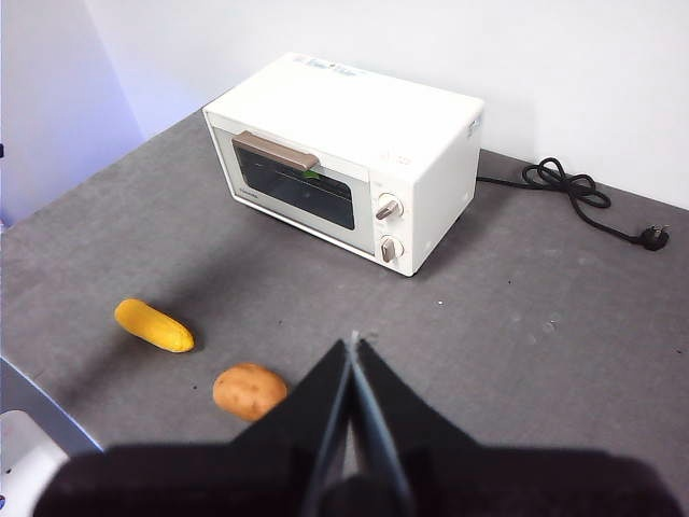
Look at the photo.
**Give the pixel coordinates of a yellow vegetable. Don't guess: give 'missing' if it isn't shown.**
(154, 324)

